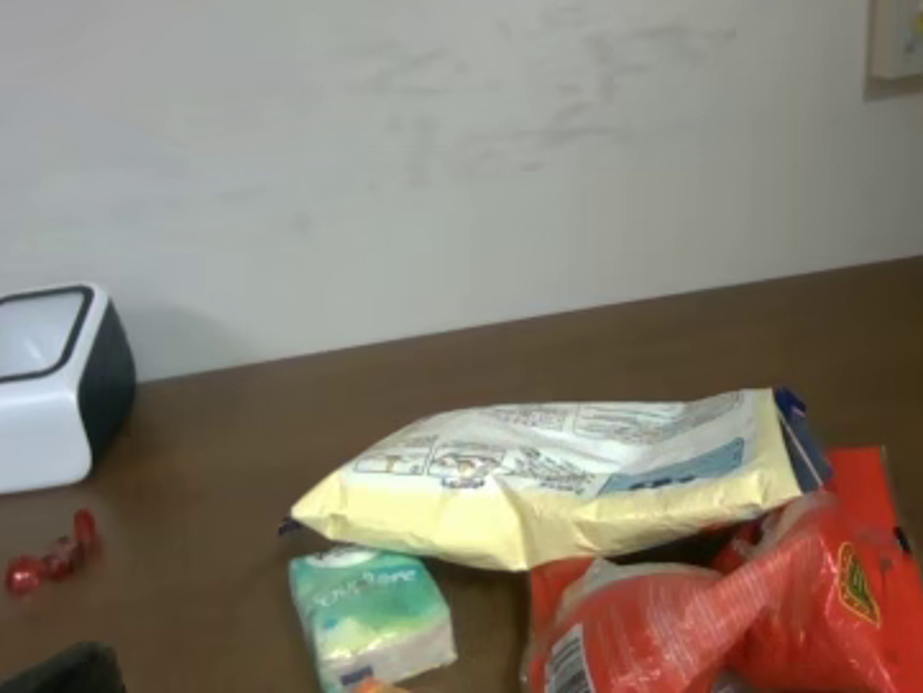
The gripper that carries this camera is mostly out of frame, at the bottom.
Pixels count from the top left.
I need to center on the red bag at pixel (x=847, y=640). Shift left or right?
Right.
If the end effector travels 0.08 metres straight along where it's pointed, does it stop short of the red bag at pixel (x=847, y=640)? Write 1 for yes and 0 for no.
1
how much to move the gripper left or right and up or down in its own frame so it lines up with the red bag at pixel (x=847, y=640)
Right: 0.098 metres; down: 0.105 metres.
